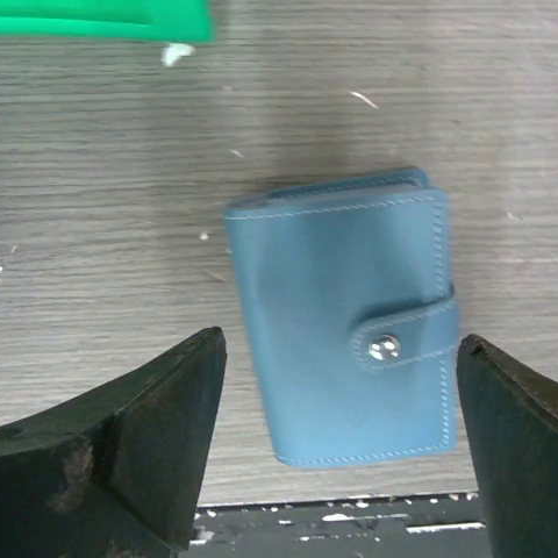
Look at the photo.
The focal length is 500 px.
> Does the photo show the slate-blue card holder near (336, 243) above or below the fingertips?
above
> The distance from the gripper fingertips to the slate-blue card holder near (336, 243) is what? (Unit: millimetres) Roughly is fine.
34mm
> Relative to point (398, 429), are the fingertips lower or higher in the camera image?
higher
